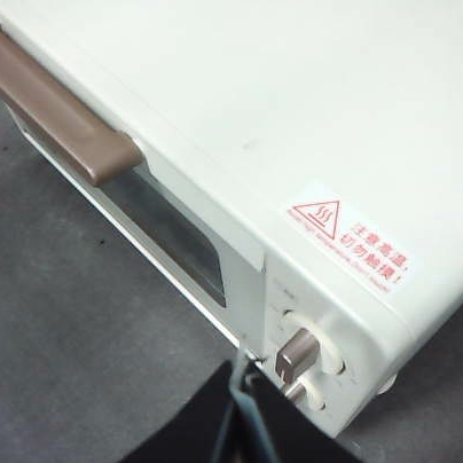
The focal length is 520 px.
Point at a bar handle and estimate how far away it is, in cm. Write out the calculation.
Location: (97, 151)
Endpoints: (23, 120), (57, 81)
Apparent size = sqrt((57 - 23)**2 + (120 - 81)**2) = 52 px
Physical size ~ 2.6 cm
Distance = focal length * physical size / apparent size = 520 * 2.6 / 52 = 26.0 cm
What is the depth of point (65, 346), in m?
0.394
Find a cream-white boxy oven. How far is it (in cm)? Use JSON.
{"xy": [339, 161], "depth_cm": 21.2}
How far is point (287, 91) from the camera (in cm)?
23.2
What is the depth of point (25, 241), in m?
0.439
